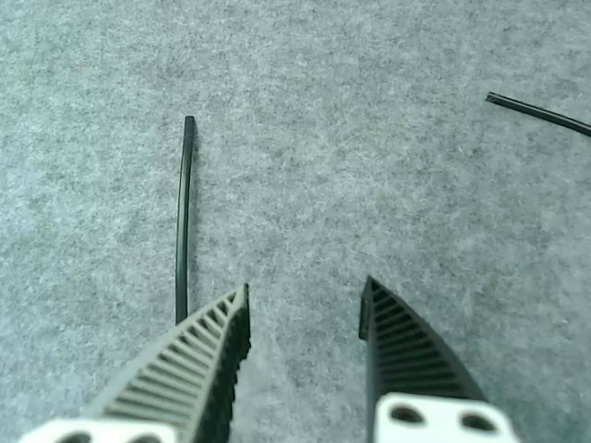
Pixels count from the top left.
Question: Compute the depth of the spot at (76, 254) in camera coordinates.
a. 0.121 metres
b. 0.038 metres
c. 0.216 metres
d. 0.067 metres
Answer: c.

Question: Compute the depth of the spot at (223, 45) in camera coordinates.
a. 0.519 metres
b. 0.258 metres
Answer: b.

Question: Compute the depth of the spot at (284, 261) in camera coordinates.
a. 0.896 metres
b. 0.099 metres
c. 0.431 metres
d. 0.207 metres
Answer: d.

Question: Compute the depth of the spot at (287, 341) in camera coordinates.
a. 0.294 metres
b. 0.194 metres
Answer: b.

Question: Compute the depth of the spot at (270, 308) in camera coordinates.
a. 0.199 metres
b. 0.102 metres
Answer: a.

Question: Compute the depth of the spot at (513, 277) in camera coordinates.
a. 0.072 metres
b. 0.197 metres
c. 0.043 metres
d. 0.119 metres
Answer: b.

